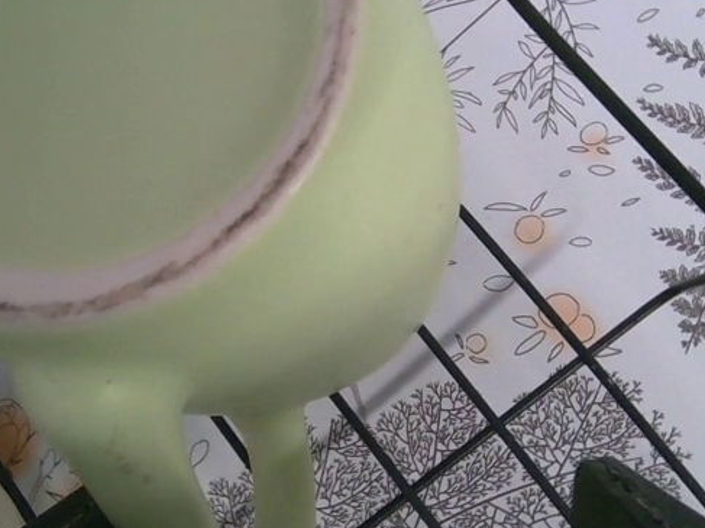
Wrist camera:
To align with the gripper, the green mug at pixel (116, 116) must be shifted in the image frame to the right.
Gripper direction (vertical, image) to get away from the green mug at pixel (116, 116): down.
